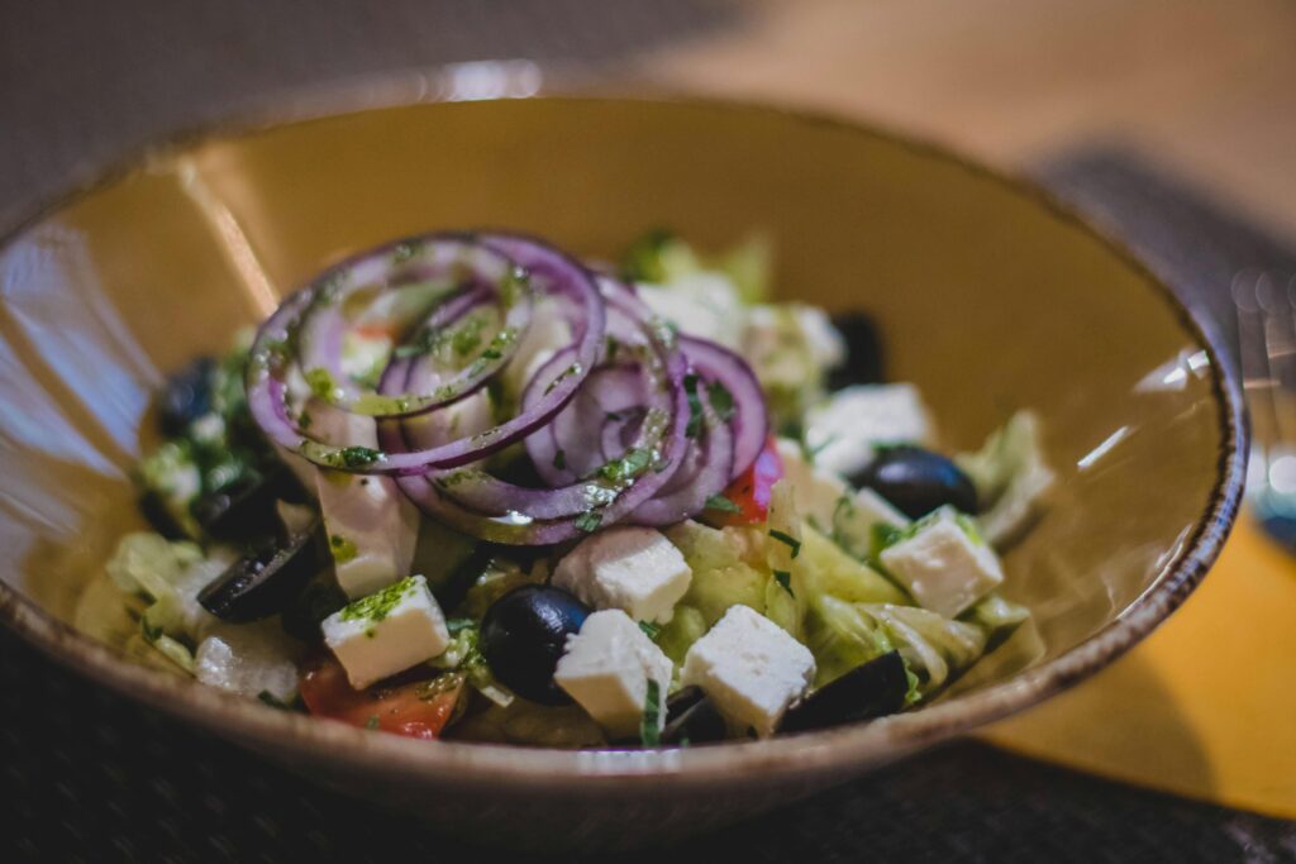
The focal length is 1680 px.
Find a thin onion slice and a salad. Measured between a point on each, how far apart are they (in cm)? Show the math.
Thin onion slice: at (466, 447), depth ≈ 26.3 cm
Salad: at (570, 504), depth ≈ 26.3 cm
Offset in the image plane ≈ 1.9 cm
Depth offset = 26.3 - 26.3 = 0.0 cm
Total distance = sqrt(offset in the image plane^2 + depth offset^2) = sqrt(1.9^2 + 0.0^2) = 1.9 cm
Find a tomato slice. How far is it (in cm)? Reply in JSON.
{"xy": [382, 700], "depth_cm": 25.5}
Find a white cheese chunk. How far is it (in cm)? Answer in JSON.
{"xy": [363, 511], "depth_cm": 26.4}
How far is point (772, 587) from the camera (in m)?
0.269
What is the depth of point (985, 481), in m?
0.313
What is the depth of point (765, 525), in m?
0.275
